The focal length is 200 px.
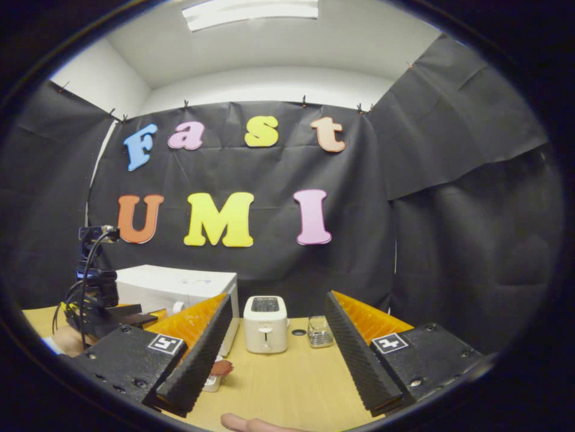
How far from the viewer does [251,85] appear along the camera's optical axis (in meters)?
1.277

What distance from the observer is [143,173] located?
2.971ft

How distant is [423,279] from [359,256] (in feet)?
1.221

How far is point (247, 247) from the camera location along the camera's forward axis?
3.024 feet

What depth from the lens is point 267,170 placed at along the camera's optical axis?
3.370ft

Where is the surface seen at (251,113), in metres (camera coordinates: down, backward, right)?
(-0.779, -1.095, -0.222)

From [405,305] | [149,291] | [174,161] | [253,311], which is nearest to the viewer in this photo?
[149,291]

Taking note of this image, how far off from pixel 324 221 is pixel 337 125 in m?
0.727

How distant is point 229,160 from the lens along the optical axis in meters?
1.019

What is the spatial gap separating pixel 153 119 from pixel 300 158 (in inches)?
43.36

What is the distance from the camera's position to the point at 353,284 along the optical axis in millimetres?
896

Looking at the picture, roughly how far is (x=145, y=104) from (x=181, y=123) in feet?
3.179

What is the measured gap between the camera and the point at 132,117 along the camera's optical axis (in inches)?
37.05

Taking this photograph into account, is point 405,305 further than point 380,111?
No

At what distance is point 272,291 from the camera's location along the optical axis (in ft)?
2.873

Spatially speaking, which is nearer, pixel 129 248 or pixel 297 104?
pixel 129 248

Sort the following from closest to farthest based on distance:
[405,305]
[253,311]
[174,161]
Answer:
[253,311], [405,305], [174,161]

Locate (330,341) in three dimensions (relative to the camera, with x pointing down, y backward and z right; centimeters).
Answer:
(47.0, -50.0, 15.5)

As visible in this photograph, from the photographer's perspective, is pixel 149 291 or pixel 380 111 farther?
pixel 380 111

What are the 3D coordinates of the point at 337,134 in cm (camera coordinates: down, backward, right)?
(-58.2, -109.3, 32.5)

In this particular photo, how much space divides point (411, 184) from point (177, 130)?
1.400 metres

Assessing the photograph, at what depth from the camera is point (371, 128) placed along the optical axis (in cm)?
108.6

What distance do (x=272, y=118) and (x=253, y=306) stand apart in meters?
1.179
